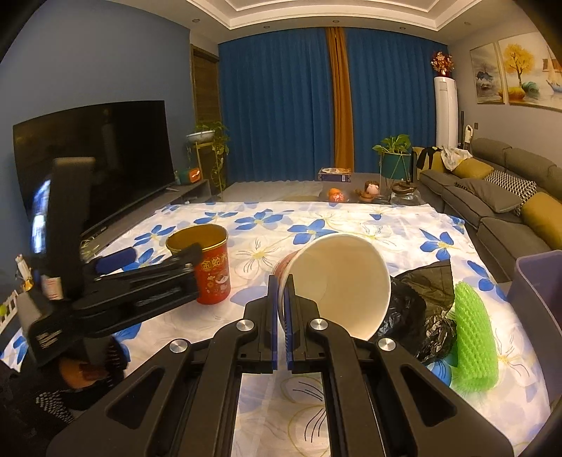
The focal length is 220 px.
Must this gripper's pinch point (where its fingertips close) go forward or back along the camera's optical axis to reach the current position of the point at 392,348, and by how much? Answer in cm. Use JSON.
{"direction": "back", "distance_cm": 6.9}

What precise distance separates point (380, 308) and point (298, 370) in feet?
0.274

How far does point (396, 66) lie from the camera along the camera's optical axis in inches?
82.51

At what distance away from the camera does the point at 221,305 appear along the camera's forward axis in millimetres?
247

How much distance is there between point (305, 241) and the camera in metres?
0.366

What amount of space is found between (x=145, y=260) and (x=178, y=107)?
2.330m

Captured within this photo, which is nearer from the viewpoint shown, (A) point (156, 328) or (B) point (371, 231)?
(A) point (156, 328)

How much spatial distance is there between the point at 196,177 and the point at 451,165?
2718 millimetres

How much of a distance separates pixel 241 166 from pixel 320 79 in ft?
5.913

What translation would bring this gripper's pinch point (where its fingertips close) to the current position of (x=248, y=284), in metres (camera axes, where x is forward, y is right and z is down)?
(0.150, -0.042, 0.035)

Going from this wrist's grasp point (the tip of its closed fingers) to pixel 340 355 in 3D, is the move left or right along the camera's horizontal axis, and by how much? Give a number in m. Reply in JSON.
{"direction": "right", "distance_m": 0.018}

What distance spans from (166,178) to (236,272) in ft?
6.076

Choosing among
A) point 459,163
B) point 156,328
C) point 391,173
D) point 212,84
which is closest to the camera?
point 156,328

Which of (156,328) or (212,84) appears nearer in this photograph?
(156,328)

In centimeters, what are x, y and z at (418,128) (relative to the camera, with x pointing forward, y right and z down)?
(240.9, 200.2, -146.7)

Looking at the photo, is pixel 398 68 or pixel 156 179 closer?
pixel 156 179

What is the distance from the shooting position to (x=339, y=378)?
5.0cm

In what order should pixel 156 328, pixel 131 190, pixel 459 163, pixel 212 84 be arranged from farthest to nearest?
pixel 212 84 → pixel 459 163 → pixel 131 190 → pixel 156 328

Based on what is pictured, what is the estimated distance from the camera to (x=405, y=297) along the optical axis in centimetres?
14.5

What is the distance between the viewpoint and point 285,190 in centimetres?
281.5

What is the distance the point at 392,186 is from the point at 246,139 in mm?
2768

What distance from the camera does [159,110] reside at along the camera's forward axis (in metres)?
1.510

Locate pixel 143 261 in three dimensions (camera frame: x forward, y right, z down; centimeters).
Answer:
(34.3, -25.2, 5.8)

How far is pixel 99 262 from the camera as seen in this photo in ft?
0.503

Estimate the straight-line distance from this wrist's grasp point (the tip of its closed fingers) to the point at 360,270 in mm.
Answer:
54

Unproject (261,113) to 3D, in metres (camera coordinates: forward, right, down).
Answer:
(2.888, -0.259, -1.720)

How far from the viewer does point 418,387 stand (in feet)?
0.143
